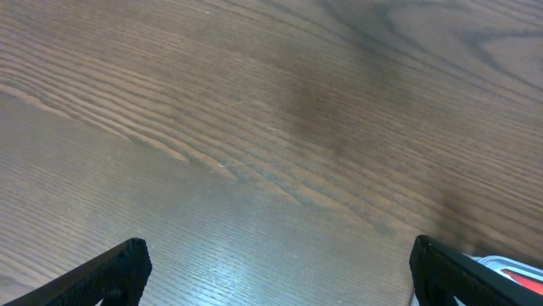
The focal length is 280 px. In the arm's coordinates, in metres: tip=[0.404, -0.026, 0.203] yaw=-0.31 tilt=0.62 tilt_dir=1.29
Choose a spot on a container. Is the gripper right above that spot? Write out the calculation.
Container: pixel (509, 267)
Where the gripper would land: (276, 214)
Gap right in the image ≈ 0.239 m
Gap up in the image ≈ -0.050 m
Image right, in the arm's axes = (cos(yaw), sin(yaw)) = (cos(-0.31), sin(-0.31)) = (0.952, -0.305)
Image up, in the arm's axes = (-sin(yaw), cos(yaw)) = (0.305, 0.952)
Move = gap right · image right + gap up · image up = 0.239 · (0.952, -0.305) + (-0.050) · (0.305, 0.952) = (0.212, -0.120) m
Target = tip + move = (0.404, -0.026) + (0.212, -0.120) = (0.616, -0.146) m
Distance to move = √(0.212² + (-0.120)²) = 0.244 m
Lined up (within 0.02 m)? 0.244 ≥ 0.02, so no
